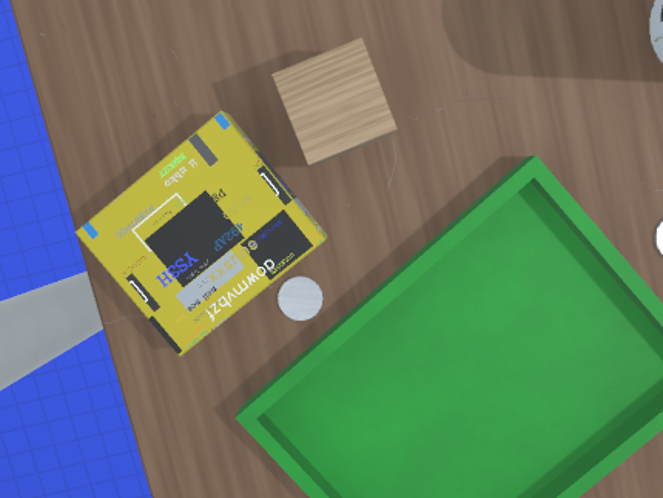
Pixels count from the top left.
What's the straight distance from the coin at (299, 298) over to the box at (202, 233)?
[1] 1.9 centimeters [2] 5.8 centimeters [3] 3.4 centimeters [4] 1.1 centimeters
[2]
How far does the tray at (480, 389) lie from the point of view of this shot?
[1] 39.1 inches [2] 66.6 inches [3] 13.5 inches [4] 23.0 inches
[3]
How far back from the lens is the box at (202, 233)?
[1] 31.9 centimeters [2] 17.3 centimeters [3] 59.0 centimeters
[1]
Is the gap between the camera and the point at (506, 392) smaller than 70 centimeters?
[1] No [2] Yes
[2]
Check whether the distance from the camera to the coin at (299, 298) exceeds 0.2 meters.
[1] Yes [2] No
[1]
